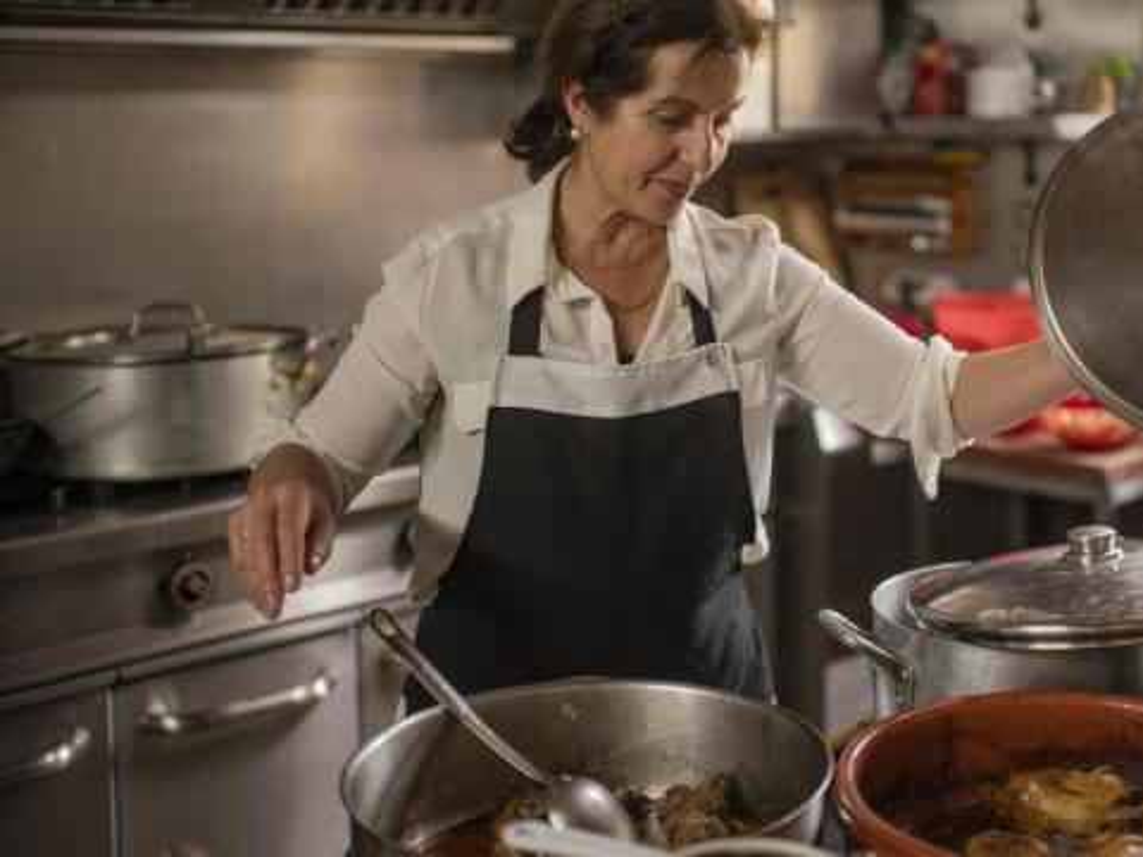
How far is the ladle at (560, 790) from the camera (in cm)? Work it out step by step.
Edges: (364, 620), (636, 840)
Actual size ≈ 27.8 cm
Size in the image = √((636 - 364)² + (840 - 620)²) = 350 px
Focal length ≈ 1720 px
Depth = focal length × actual size / size in the image = 1720 × 27.8 / 350 = 136.6 cm
